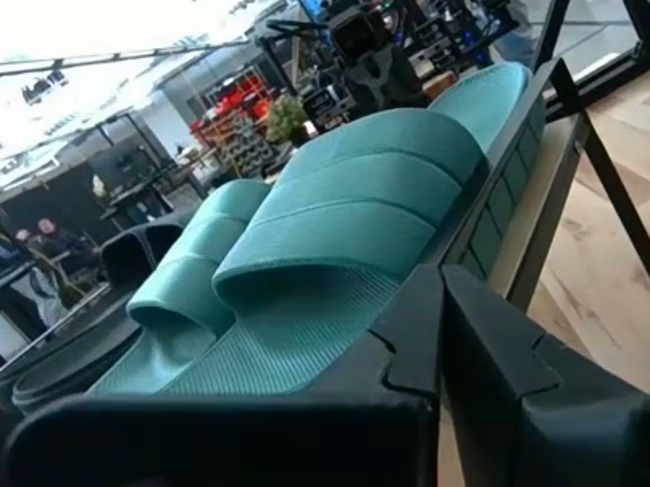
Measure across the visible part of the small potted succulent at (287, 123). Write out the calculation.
Physical span ≈ 16.9 cm
Opposite edges: (287, 97), (287, 139)
Apparent span = 139 − 97 = 42 px
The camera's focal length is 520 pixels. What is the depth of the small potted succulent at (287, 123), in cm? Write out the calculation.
Depth = focal length × physical span / apparent span = 520 × 16.9 / 42 = 209.2 cm
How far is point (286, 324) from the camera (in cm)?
19.2
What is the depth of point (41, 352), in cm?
34.8
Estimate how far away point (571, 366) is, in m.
0.064
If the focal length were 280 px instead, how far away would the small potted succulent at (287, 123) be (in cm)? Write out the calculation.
Depth = focal length × physical span / apparent span = 280 × 16.9 / 42 = 112.7 cm
